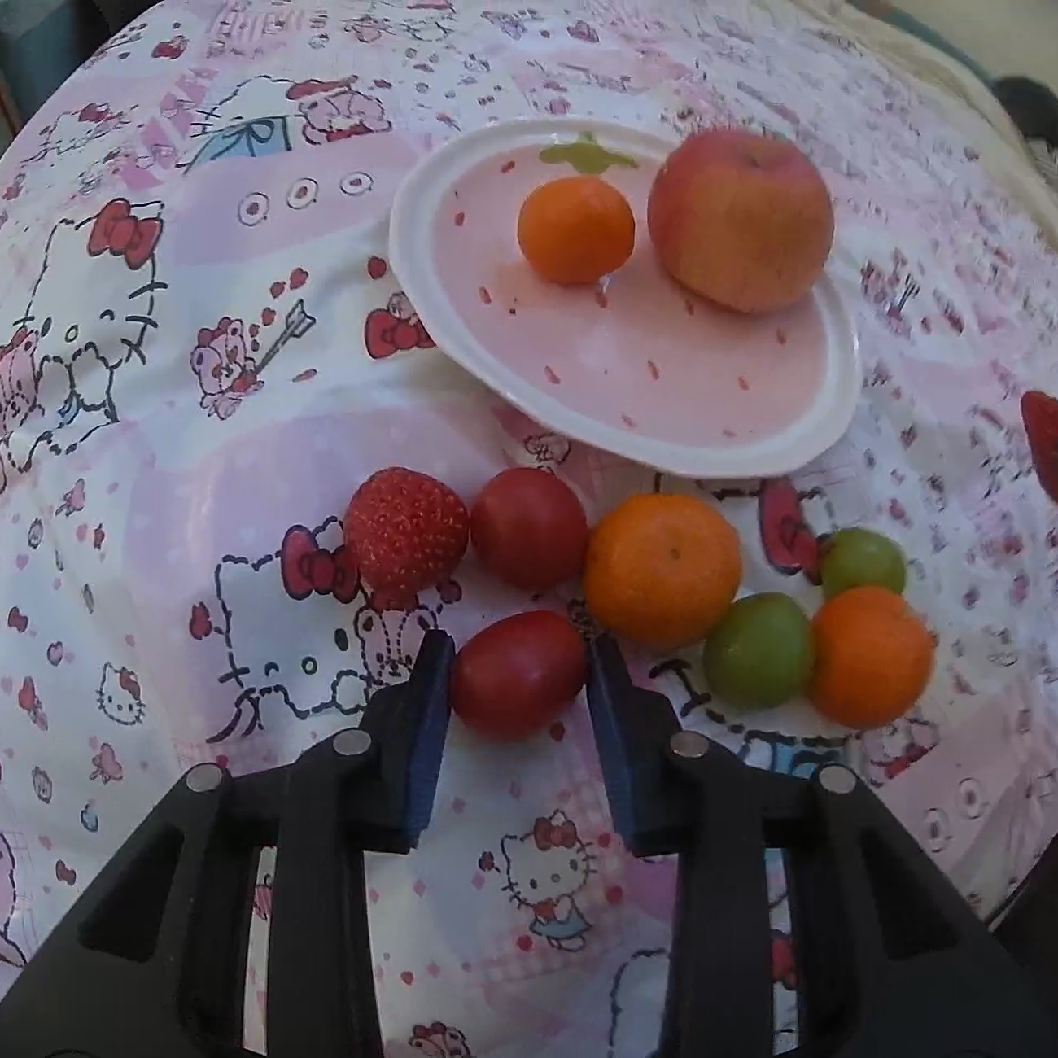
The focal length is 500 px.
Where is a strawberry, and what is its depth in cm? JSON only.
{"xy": [404, 523], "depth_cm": 11.7}
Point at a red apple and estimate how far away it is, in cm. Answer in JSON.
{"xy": [739, 207], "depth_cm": 13.8}
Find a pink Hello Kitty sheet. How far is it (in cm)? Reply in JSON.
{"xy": [169, 347], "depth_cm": 14.5}
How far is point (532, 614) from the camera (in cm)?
11.9
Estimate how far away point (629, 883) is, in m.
0.097
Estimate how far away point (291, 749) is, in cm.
11.2
